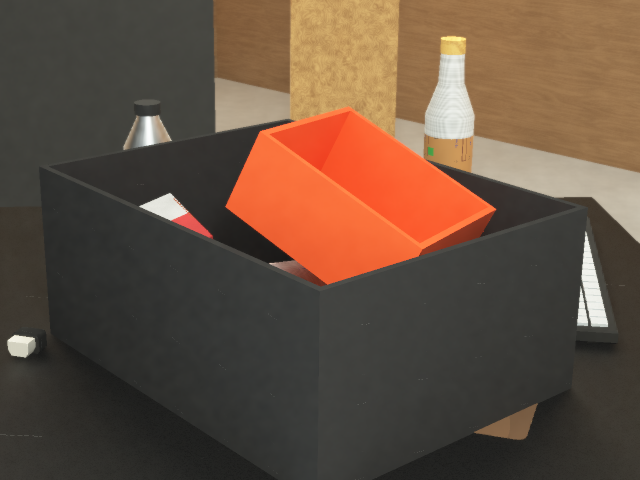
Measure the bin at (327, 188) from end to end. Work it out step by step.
Real size ≈ 16.5 cm
Edges: (257, 139), (423, 254)
Size in the image = √((423 − 257)² + (254 − 139)²) = 202 px
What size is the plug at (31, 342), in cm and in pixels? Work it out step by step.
Real size ≈ 3.6 cm
Edges: (7, 342), (46, 342)
Size in the image = 46 − 7 = 39 px
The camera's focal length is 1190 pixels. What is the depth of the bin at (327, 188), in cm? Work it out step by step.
Distance = focal length × real size / size in the image = 1190 × 16.5 / 202 = 97.2 cm
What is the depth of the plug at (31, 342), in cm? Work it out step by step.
Distance = focal length × real size / size in the image = 1190 × 3.6 / 39 = 109.8 cm
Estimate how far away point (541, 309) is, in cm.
100.1
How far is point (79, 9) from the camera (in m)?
2.26
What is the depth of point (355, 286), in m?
0.84
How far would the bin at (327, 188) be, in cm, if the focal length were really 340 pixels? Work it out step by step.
Distance = focal length × real size / size in the image = 340 × 16.5 / 202 = 27.8 cm
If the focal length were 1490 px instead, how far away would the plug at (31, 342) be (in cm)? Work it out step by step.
Distance = focal length × real size / size in the image = 1490 × 3.6 / 39 = 137.5 cm
